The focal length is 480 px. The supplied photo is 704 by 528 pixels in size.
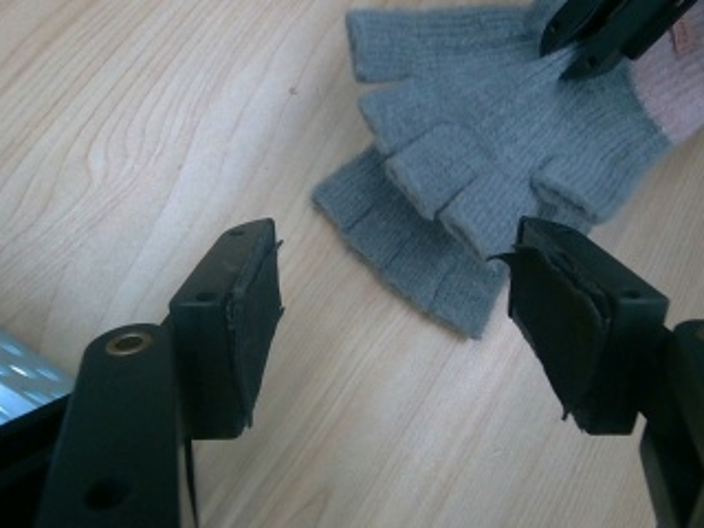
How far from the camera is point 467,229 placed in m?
0.158

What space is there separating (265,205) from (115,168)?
0.064 meters

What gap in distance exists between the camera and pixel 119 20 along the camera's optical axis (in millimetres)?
221

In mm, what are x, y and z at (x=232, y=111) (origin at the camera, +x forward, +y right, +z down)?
(216, -54, -69)

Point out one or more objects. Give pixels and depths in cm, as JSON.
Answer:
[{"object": "pink cuff", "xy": [691, 67], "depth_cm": 18.9}]

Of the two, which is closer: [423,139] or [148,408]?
[148,408]

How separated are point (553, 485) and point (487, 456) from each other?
0.099ft

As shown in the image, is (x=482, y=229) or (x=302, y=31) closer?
(x=482, y=229)

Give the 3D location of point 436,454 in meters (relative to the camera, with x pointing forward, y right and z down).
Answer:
(0.190, 0.034, 0.076)

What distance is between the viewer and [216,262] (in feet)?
0.299

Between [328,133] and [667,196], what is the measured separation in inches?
6.75

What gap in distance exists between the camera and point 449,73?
0.172 metres

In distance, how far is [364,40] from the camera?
160 millimetres

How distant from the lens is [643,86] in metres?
0.187

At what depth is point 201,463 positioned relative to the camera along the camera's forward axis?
0.179 meters

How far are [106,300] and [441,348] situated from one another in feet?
0.447

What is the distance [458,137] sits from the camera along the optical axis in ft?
0.546

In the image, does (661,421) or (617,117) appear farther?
(617,117)
